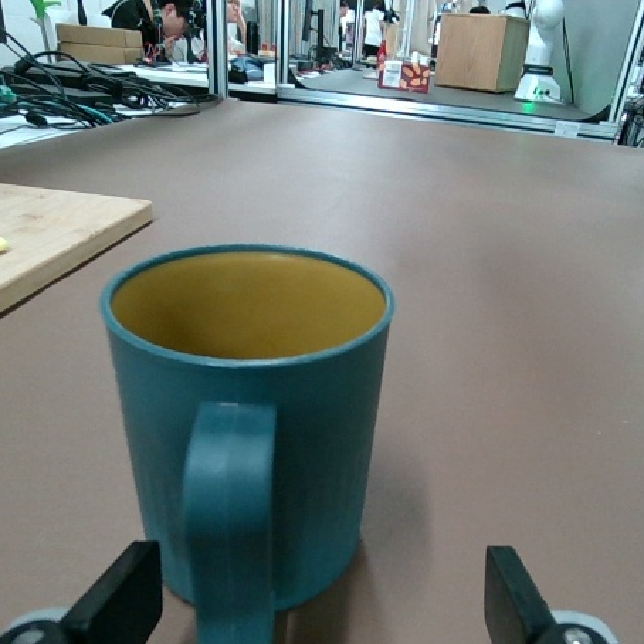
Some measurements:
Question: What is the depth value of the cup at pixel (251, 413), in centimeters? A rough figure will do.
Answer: roughly 13 cm

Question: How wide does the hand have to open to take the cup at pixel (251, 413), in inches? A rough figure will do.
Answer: roughly 3 in

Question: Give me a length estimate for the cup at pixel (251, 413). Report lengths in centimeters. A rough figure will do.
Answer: roughly 12 cm

